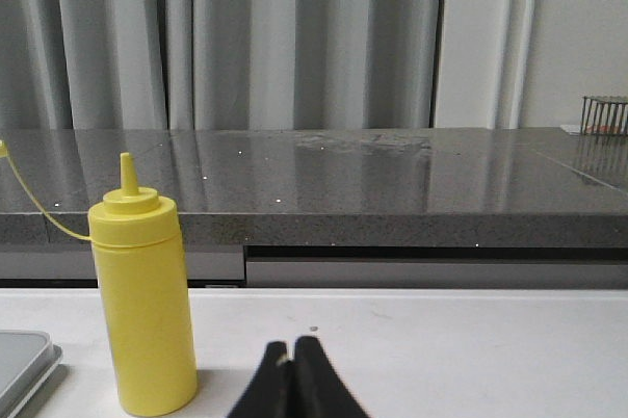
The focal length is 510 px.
the bottle at <148, 302> along-axis offset from the gripper tips: 22.6 cm
the bottle at <148, 302> lateral side relative to the gripper: left
